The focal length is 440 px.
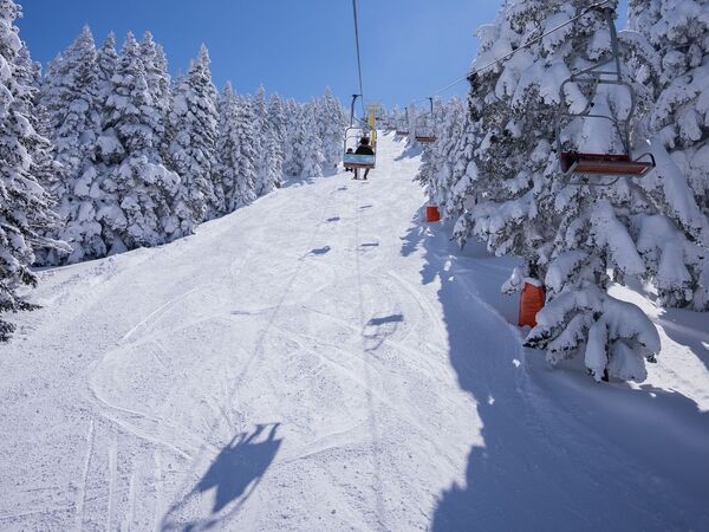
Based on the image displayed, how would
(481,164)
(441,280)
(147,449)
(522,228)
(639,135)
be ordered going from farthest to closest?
(481,164)
(441,280)
(522,228)
(639,135)
(147,449)

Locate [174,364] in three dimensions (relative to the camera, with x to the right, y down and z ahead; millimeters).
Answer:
(-4196, 2313, 10707)

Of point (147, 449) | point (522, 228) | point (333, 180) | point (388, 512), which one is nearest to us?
point (388, 512)

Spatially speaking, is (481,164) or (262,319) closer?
(262,319)

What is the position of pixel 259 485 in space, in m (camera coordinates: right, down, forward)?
(-1.38, 3.21, 6.60)

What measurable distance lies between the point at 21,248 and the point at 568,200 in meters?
13.3

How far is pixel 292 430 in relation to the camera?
7.99 metres

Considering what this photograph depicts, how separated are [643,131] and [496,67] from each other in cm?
481

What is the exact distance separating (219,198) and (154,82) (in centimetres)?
1535

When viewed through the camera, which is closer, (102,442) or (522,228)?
(102,442)

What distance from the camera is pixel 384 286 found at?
667 inches

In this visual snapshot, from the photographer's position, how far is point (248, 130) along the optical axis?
44.9 metres

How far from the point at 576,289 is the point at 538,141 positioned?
4949 millimetres

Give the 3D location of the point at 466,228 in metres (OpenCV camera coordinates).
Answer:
(5.40, -1.79, 21.08)

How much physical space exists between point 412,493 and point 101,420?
578cm

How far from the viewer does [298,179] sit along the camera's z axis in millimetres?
71065

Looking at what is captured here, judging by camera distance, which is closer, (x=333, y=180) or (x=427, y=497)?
(x=427, y=497)

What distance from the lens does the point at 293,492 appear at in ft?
21.2

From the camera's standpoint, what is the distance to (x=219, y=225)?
3152 cm

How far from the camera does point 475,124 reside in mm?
21587

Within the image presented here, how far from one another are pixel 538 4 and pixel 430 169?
26664mm

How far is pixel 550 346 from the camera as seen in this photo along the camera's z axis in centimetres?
935

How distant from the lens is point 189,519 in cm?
598
